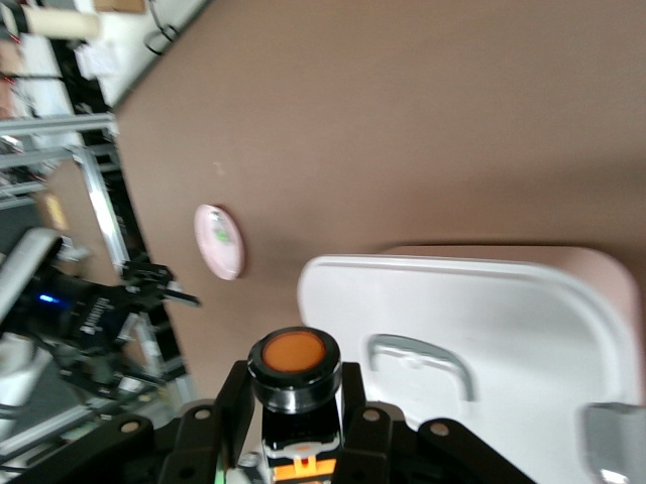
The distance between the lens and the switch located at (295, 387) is 13.2 centimetres.
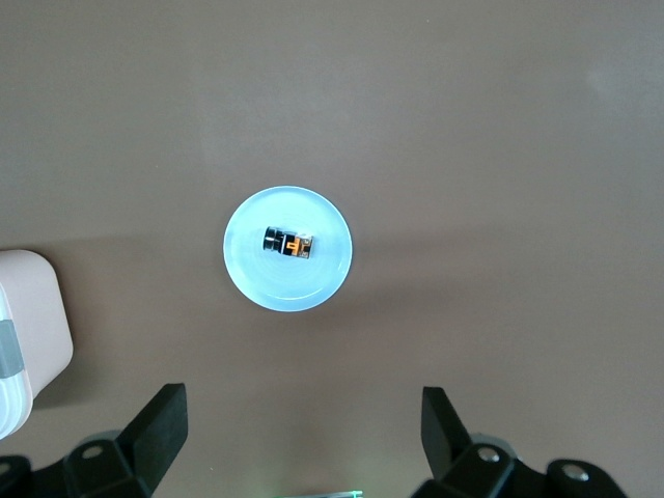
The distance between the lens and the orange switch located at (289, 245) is 56.2 centimetres.
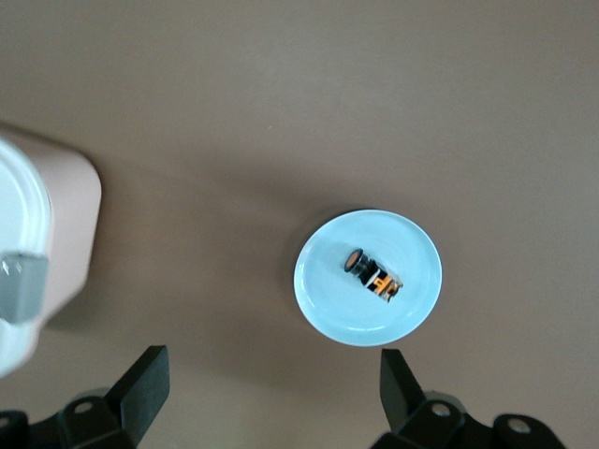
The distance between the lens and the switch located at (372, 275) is 42.9 centimetres.
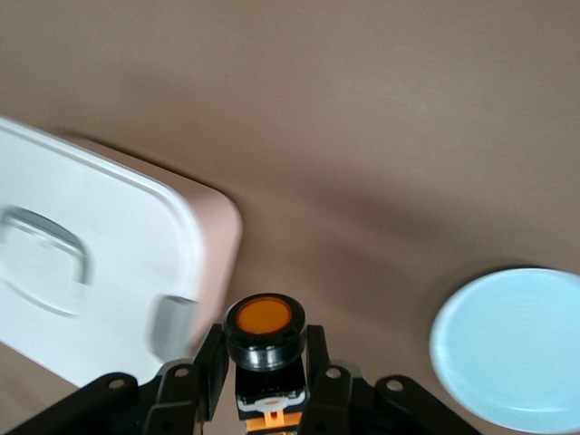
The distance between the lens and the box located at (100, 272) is 32.4 centimetres.
